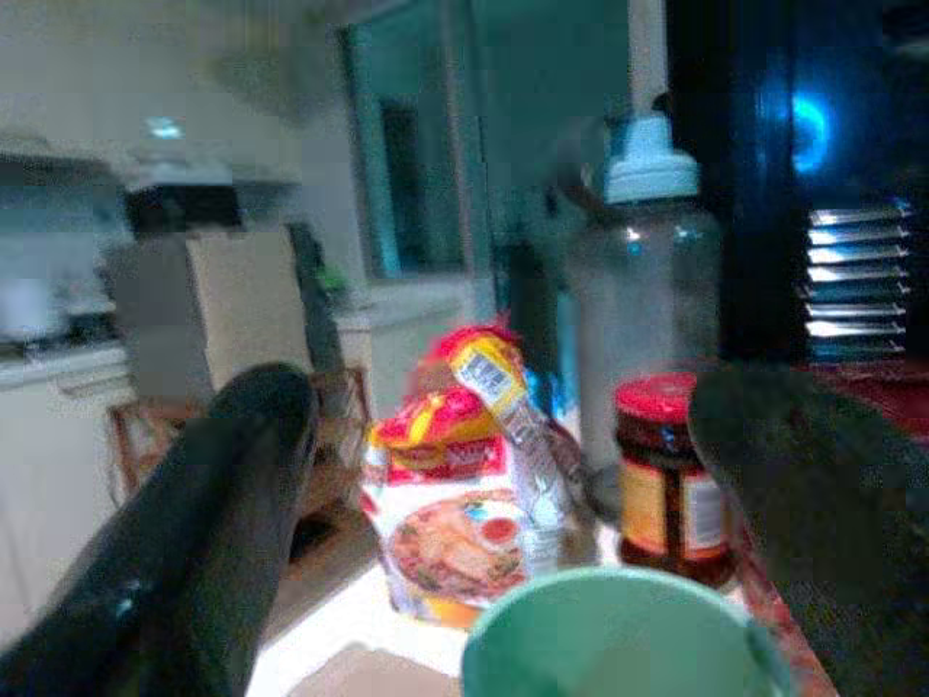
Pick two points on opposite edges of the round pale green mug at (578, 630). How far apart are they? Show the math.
Physical size ≈ 8.2 cm
Edges: (473, 630), (765, 630)
Apparent size = 765 - 473 = 292 px
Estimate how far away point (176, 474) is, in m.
0.065
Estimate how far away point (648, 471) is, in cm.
29.4
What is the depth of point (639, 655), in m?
0.185
